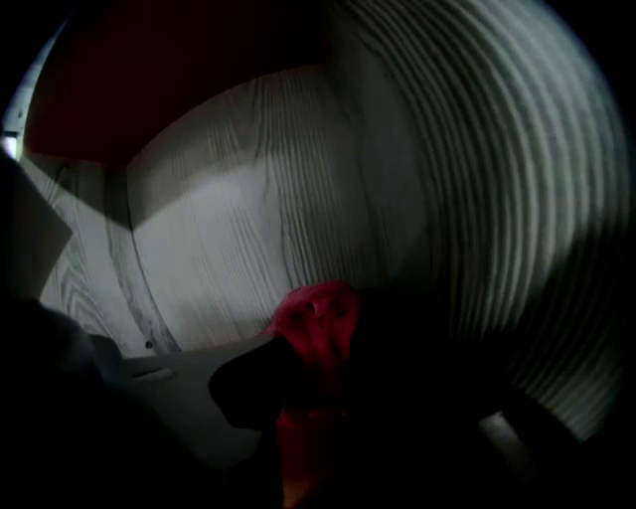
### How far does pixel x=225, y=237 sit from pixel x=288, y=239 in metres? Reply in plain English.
The straight-line distance between pixel x=288, y=239 and pixel x=225, y=237 is 0.050 metres.

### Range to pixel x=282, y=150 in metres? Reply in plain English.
Measured from the camera, pixel x=282, y=150 is 0.090 metres away.

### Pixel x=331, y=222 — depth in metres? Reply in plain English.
The scene depth at pixel x=331, y=222 is 0.101 metres.

